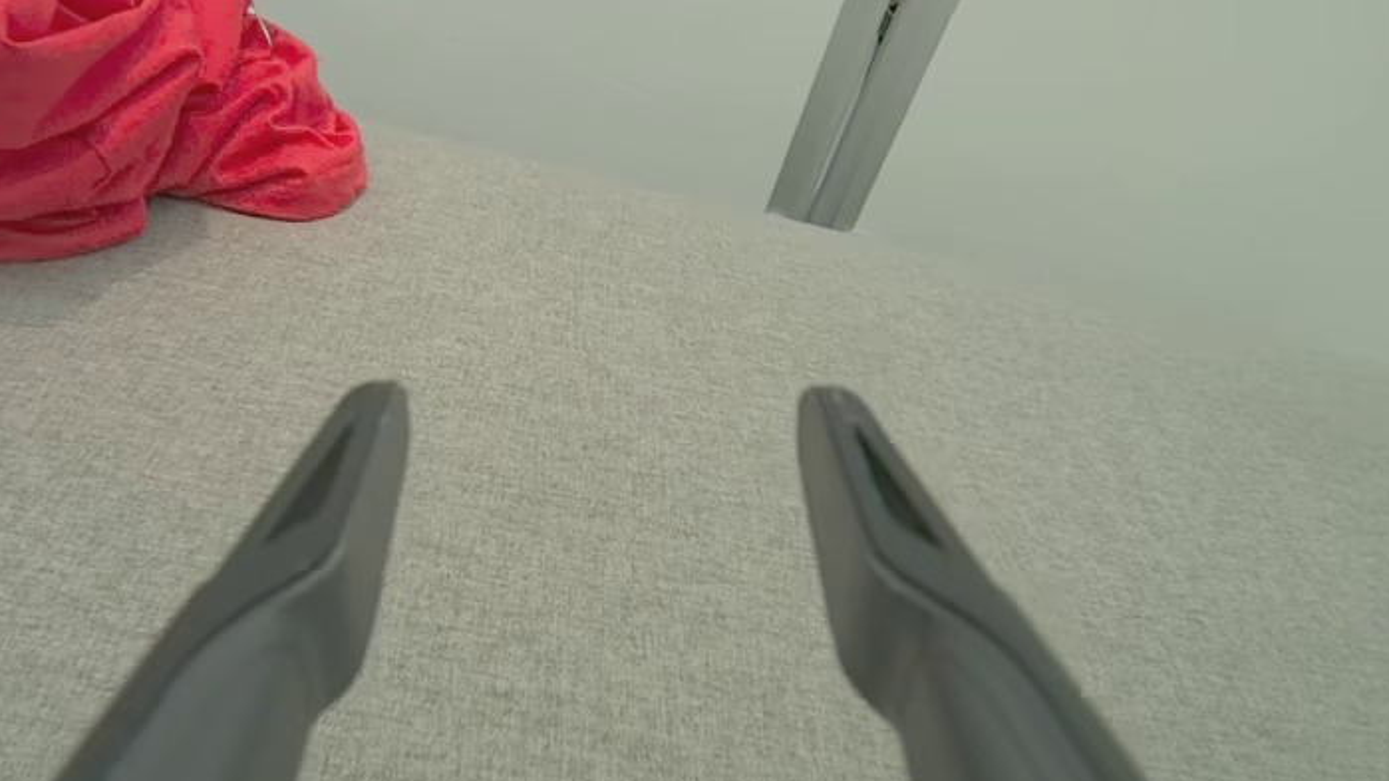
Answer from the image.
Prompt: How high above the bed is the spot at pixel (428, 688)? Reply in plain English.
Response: Its height is 0 mm.

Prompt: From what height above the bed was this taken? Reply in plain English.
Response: The camera is at 192 mm.

